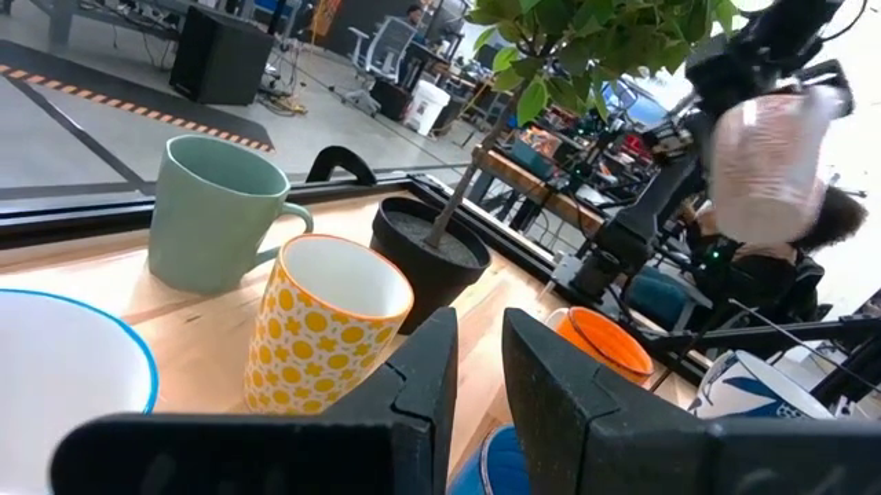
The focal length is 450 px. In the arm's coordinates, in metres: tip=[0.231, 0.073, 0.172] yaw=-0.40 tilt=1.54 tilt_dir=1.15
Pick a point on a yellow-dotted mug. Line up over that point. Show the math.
Yellow-dotted mug: pixel (324, 323)
Going straight down, the gripper lands: below the picture
Offset right in the picture: about -0.036 m
Offset up in the picture: about 0.110 m
Picture right, in the arm's axes = (cos(yaw), sin(yaw)) = (cos(-0.40), sin(-0.40)) = (0.921, -0.389)
Picture up, in the arm's axes = (-sin(yaw), cos(yaw)) = (0.389, 0.921)
Move = offset right * picture right + offset up * picture up = -0.036 * (0.921, -0.389) + 0.110 * (0.389, 0.921) = (0.010, 0.115) m
Target = tip + move = (0.231, 0.073) + (0.010, 0.115) = (0.241, 0.188) m
Distance to move = sqrt(0.010^2 + 0.115^2) = 0.115 m
Lined up already (within 0.02 m)? 0.115 >= 0.02, so no
